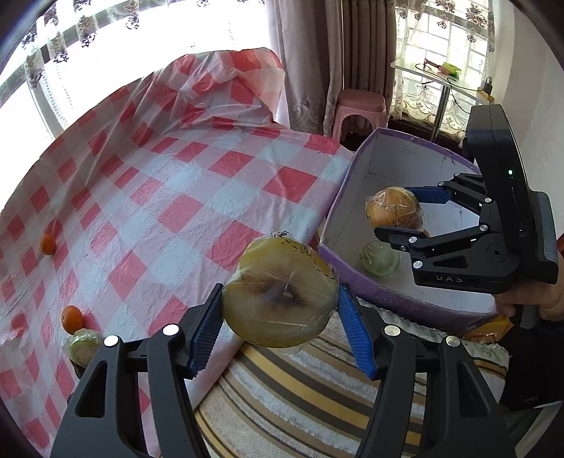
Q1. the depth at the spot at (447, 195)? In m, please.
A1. That's 0.170 meters.

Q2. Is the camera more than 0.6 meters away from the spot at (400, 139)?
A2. No.

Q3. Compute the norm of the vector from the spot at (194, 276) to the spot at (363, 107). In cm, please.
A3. I get 115.5 centimeters.

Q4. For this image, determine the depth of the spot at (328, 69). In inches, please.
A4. The camera is 33.1 inches from the spot at (328, 69).

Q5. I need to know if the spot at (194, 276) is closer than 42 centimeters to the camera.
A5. Yes.

